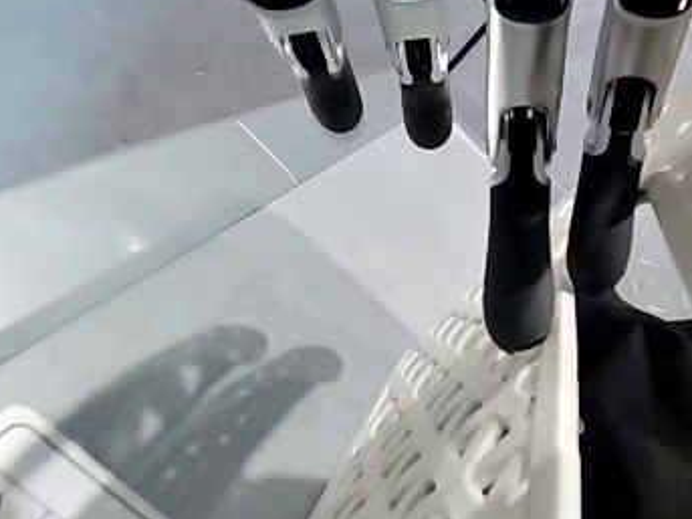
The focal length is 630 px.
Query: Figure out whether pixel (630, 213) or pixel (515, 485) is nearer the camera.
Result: pixel (630, 213)
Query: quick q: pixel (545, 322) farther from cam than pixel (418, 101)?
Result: no
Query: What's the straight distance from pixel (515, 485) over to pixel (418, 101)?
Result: 10.3 cm
